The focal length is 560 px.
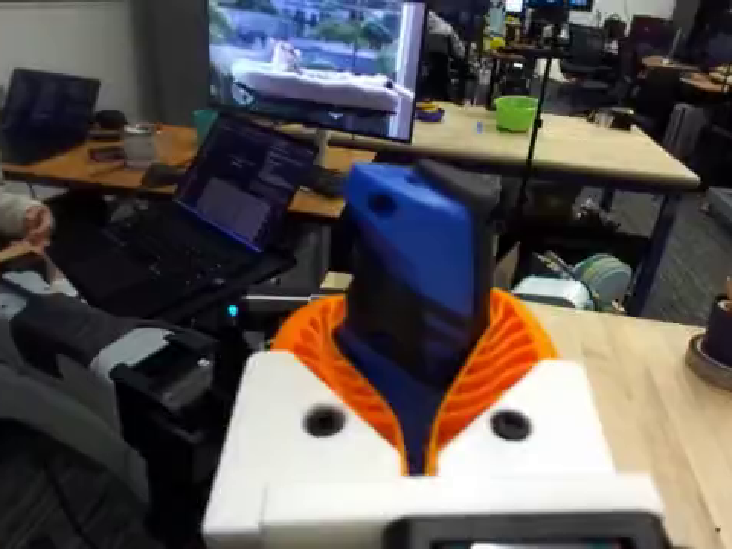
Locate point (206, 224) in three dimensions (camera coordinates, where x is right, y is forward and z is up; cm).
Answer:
(-30.3, 108.4, 9.5)

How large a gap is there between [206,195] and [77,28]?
2.157 m

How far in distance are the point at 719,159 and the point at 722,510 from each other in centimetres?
432.2

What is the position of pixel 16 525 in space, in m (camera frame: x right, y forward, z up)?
(-0.901, 1.503, -0.648)

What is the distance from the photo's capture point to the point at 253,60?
62.70 inches

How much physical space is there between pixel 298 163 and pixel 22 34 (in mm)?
2063

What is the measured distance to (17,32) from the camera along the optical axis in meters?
2.353

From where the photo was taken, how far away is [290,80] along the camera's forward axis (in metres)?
1.584

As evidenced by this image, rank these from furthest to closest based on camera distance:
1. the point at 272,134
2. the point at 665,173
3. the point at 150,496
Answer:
the point at 665,173, the point at 272,134, the point at 150,496

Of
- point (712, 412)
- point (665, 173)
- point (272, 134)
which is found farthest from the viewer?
point (665, 173)

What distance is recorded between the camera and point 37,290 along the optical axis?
0.465 metres

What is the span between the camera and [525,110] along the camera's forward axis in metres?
2.451

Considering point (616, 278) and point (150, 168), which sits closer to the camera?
point (616, 278)

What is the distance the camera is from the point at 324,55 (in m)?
1.518

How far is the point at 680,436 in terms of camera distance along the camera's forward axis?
0.633 m

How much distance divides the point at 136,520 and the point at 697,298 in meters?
2.452

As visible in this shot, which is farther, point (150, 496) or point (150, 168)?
point (150, 168)

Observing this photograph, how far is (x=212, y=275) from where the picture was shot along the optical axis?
0.925 meters

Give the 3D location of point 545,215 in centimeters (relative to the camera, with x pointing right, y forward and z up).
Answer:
(77.1, 235.2, 25.3)

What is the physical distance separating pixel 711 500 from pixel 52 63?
114.26 inches

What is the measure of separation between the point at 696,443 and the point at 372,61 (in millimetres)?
1202

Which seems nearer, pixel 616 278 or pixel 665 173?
pixel 616 278

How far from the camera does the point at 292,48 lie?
60.53 inches
